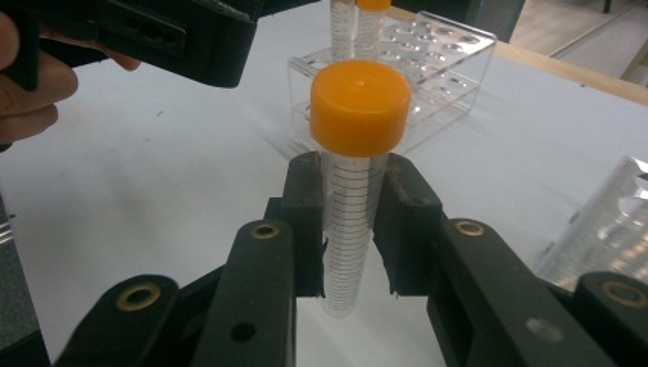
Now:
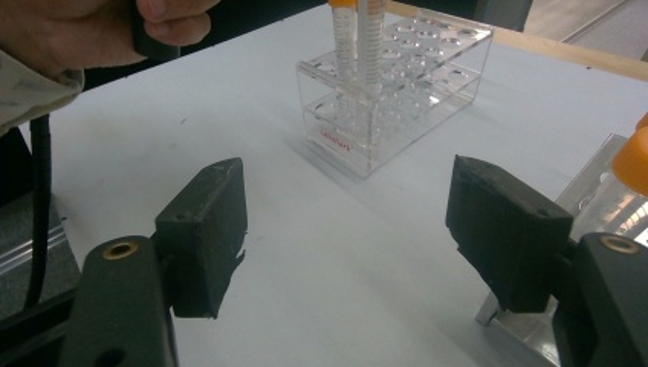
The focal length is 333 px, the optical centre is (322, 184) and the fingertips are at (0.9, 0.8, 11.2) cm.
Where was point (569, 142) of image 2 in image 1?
[567, 161]
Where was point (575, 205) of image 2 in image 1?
[595, 233]
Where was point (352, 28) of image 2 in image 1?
[350, 24]
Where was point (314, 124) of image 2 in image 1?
[302, 126]
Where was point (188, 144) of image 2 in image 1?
[163, 139]
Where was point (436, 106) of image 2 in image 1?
[433, 114]
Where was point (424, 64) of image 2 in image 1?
[424, 70]
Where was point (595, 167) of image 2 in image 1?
[612, 192]
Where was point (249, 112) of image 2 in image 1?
[233, 108]
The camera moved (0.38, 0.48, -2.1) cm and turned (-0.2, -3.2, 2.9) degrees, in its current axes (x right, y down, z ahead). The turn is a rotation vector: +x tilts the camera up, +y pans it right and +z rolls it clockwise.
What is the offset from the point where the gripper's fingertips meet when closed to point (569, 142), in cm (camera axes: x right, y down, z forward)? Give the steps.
Same point in image 1: (567, 161)
Lens distortion: small
With the camera's turn undone = (567, 161) rotated by (0.2, 3.2, -2.9) degrees = (595, 145)
Disparity in x = 595 − 569 = 26 px
Pixels from centre = 595 − 322 = 273 px
Depth = (focal length × move right − pixels from centre × move ahead) / disparity = (333 × 0.38 − 273 × (-2.1)) / 26 = (126.54 − (-573.3)) / 26 = 699.84 / 26 = 26.9 cm
Right of the camera ≈ 20.2 cm
Down from the camera ≈ -3.4 cm
From the fingertips = (right, down, depth) − fingertips = (20.2, -3.4, 26.9) − (0.9, 0.8, 11.2) = (19.3, -4.2, 15.7) cm
Would closing now pinch that exact spot? no
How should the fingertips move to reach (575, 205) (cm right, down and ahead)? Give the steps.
Same point in image 1: (595, 233)
Lens distortion: small
With the camera's turn undone = (595, 233) rotated by (0.2, 3.2, -2.9) degrees = (630, 219)
Disparity in x = 630 − 575 = 55 px
Pixels from centre = 630 − 322 = 308 px
Depth = (focal length × move right − pixels from centre × move ahead) / disparity = (333 × 0.38 − 308 × (-2.1)) / 55 = (126.54 − (-646.8)) / 55 = 773.34 / 55 = 14.1 cm
Right of the camera = (x − centre x) × depth / focal length = (575 − 322) × 14.1 / 333 = 10.7 cm
Down from the camera = (y − centre y) × depth / focal length = (205 − 184) × 14.1 / 333 = 0.9 cm
From the fingertips = (right, down, depth) − fingertips = (10.7, 0.9, 14.1) − (0.9, 0.8, 11.2) = (9.8, 0.1, 2.9) cm
Would closing now pinch that exact spot? no
